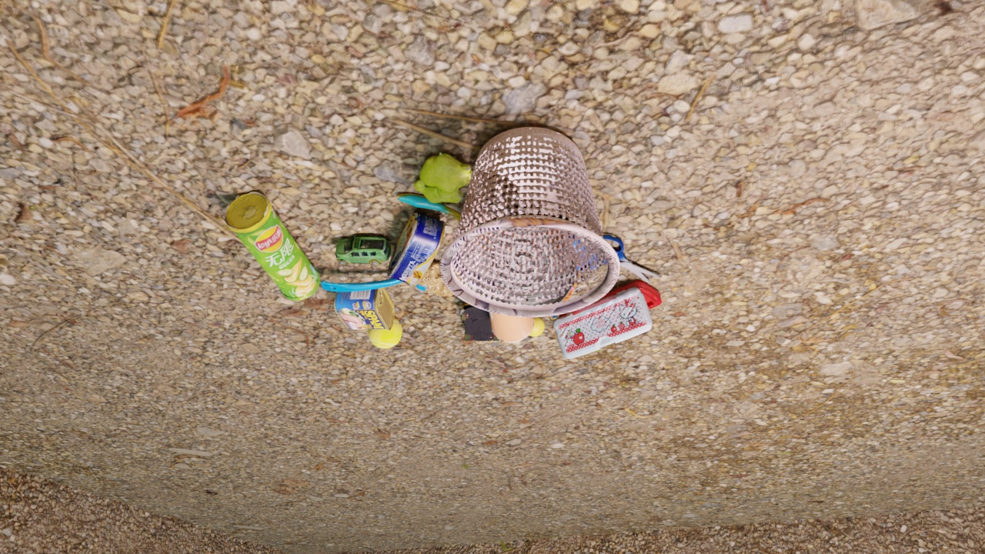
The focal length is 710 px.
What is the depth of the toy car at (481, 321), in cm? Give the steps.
Edge pixels: (464, 338), (496, 338)
Physical size across the view ≈ 6.3 cm
Apparent size = 496 − 464 = 32 px
Depth = focal length × physical size ÷ apparent size = 710 × 6.3 ÷ 32 = 139.8 cm
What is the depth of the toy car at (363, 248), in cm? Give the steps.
Edge pixels: (335, 249), (391, 249)
Physical size across the view ≈ 9.1 cm
Apparent size = 391 − 335 = 56 px
Depth = focal length × physical size ÷ apparent size = 710 × 9.1 ÷ 56 = 115.4 cm
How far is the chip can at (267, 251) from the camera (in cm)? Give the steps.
Edge pixels: (236, 198), (313, 293)
Physical size across the view ≈ 19.9 cm
Apparent size = √((313 − 236)² + (293 − 198)²) = 122 px
Depth = focal length × physical size ÷ apparent size = 710 × 19.9 ÷ 122 = 115.8 cm
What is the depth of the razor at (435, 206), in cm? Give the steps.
Edge pixels: (397, 195), (460, 214)
Physical size across the view ≈ 9.9 cm
Apparent size = √((460 − 397)² + (214 − 195)²) = 66 px
Depth = focal length × physical size ÷ apparent size = 710 × 9.9 ÷ 66 = 106.5 cm
